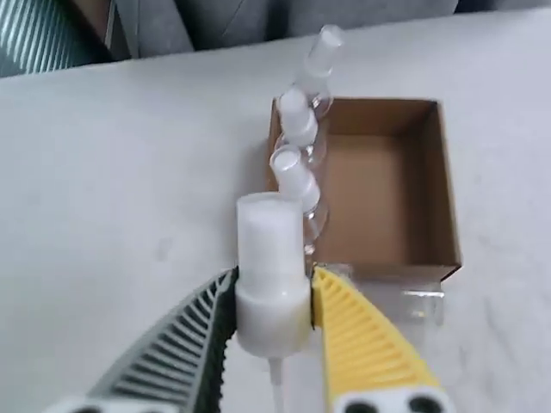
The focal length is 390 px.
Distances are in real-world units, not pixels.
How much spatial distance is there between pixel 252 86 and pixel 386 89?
0.510ft

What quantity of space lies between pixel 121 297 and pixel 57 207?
0.422 ft

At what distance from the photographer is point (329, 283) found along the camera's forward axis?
0.403ft

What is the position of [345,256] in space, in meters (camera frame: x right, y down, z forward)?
(0.064, 0.045, 0.361)

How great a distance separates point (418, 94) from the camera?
17.15 inches

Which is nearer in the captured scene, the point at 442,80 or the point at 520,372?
the point at 520,372

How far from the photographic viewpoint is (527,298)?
32.7 cm

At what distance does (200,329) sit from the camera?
0.324ft

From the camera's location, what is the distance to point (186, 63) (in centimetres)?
49.2

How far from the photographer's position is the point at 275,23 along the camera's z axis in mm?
501

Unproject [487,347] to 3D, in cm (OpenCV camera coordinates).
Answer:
(17.2, 11.3, 31.8)

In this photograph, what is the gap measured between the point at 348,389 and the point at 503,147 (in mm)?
398

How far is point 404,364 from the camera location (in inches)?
3.41

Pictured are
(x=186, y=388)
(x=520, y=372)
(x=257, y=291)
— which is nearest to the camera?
(x=186, y=388)

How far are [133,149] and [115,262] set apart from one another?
134mm

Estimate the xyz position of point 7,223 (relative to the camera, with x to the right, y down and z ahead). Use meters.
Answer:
(-0.282, 0.015, 0.407)

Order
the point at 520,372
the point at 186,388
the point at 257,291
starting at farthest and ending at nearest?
the point at 520,372
the point at 257,291
the point at 186,388

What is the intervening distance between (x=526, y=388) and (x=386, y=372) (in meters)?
0.288

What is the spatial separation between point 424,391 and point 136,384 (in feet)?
0.192

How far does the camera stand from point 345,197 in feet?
1.312

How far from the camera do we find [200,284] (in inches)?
14.69

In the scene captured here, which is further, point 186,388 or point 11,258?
point 11,258
